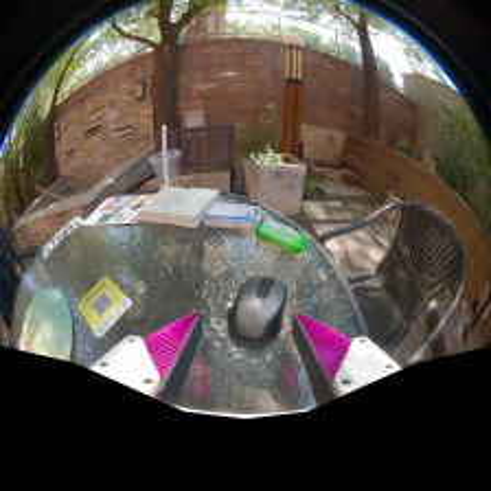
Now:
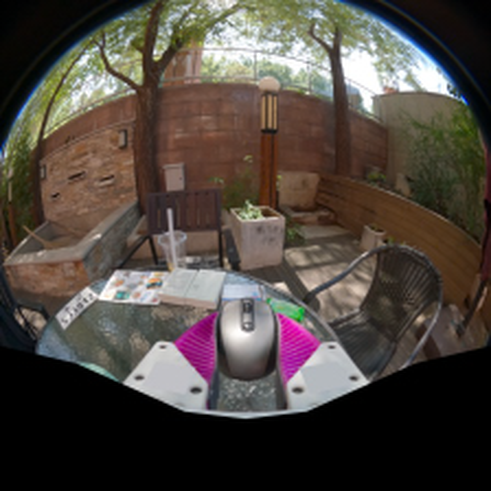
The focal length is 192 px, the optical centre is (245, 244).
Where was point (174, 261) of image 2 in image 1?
[165, 180]
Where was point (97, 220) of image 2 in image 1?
[112, 167]
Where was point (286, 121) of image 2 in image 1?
[313, 78]
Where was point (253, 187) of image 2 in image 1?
[276, 136]
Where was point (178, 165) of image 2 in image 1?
[199, 112]
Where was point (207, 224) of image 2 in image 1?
[219, 161]
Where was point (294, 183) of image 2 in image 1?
[320, 138]
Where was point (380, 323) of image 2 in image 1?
[396, 291]
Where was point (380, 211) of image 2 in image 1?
[405, 179]
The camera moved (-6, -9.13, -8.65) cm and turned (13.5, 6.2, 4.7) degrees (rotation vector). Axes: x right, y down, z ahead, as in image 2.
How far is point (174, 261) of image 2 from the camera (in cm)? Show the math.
Same point in image 1: (165, 180)
Lens distortion: too large to triangulate
Depth ~ 53.8 cm
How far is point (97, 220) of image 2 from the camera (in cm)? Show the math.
Same point in image 1: (112, 167)
Lens distortion: too large to triangulate
Depth ~ 266.7 cm
